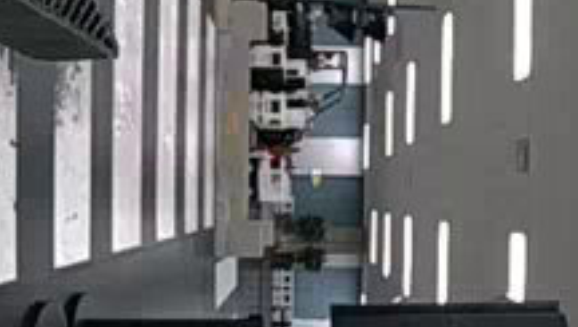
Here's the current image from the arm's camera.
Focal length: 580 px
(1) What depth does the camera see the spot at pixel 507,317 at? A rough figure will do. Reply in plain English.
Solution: The spot at pixel 507,317 sits about 1.7 meters away.
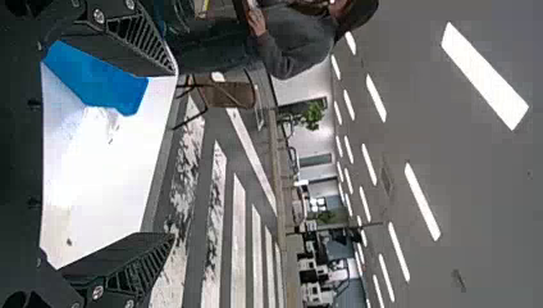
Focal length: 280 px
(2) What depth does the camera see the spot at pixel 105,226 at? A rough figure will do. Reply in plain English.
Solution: The spot at pixel 105,226 sits about 0.5 meters away.
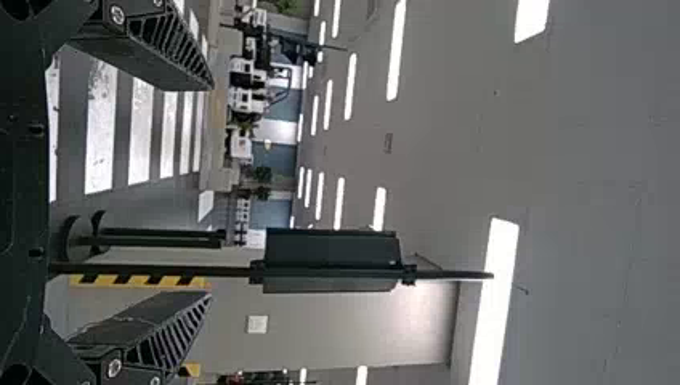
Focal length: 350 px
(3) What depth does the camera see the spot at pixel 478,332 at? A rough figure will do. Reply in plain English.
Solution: The spot at pixel 478,332 sits about 2.4 meters away.
